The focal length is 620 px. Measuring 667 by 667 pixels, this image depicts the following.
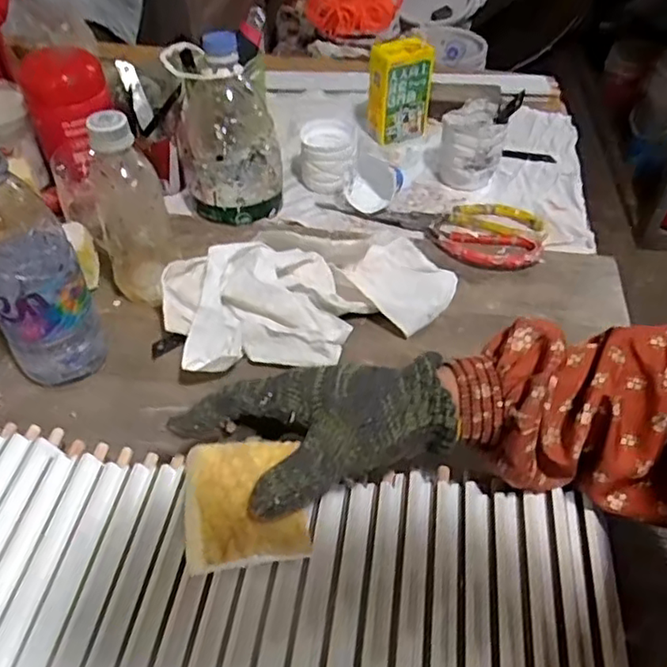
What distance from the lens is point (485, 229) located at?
641 millimetres

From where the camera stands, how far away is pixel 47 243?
1.384 feet

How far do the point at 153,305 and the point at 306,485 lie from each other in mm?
292

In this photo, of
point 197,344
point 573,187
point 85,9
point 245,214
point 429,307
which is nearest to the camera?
point 197,344

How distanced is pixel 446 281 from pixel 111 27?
1084 millimetres

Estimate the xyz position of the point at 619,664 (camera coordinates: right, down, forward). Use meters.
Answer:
(0.158, 0.183, 0.338)

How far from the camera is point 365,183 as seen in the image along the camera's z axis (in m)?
0.678

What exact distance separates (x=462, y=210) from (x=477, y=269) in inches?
3.99

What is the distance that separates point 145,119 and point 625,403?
0.564 metres

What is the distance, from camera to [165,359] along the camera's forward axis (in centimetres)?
51.6

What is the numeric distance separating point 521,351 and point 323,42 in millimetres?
1867

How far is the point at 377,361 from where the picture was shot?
52.3cm

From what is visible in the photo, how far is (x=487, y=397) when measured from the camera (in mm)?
355

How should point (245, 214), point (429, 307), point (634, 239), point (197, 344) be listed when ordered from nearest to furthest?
point (197, 344) < point (429, 307) < point (245, 214) < point (634, 239)

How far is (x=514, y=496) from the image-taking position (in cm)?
38.7

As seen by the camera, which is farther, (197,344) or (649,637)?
(197,344)

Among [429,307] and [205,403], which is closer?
[205,403]

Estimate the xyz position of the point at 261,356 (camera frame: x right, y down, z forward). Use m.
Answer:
(-0.059, 0.019, 0.505)

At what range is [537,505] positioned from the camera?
38.5 centimetres

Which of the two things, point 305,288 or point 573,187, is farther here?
point 573,187

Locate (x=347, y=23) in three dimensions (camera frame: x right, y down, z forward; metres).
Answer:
(0.043, -0.951, 1.948)

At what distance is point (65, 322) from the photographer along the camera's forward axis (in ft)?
1.473

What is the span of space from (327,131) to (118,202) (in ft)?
0.952
